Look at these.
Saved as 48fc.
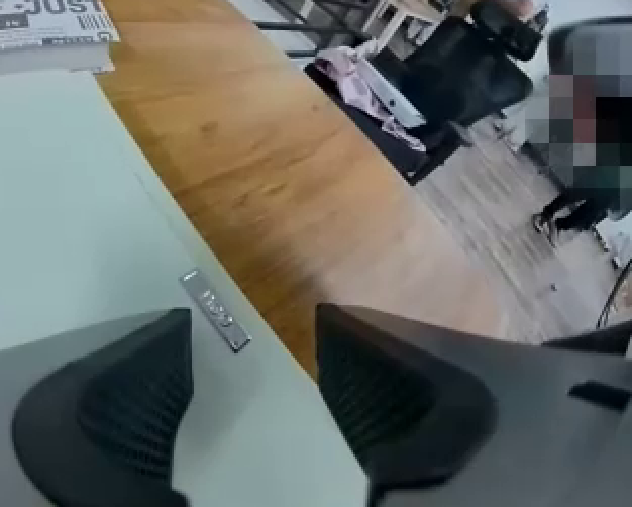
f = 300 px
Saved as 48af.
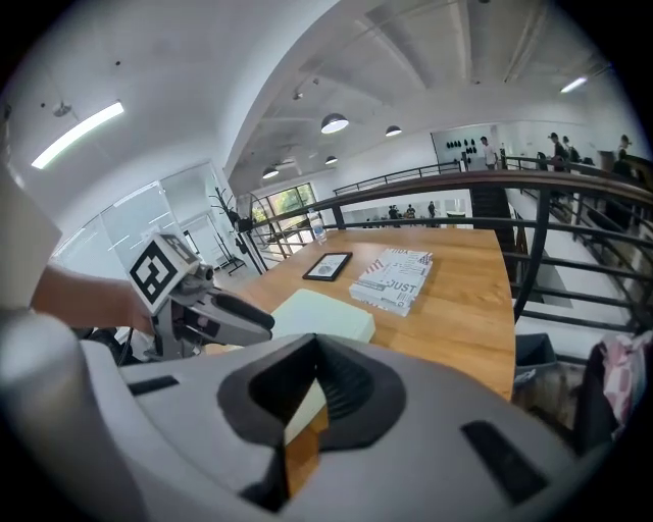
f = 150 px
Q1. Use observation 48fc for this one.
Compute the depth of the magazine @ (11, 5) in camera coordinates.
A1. 4.5 inches.

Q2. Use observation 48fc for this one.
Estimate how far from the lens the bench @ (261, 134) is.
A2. 10.6 inches.

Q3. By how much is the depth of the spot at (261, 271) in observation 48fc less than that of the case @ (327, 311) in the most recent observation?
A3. 5.8 inches.

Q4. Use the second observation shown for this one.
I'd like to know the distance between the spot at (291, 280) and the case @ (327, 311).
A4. 13.7 inches.

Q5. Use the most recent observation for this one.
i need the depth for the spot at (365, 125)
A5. 169.4 inches.

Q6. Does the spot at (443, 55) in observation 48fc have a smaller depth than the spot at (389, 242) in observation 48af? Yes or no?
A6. No.

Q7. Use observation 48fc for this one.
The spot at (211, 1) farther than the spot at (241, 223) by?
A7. 4.3 inches.

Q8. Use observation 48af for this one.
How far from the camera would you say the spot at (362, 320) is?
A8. 11.8 inches.

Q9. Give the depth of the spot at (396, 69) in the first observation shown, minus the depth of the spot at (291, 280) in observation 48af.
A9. 15.9 inches.

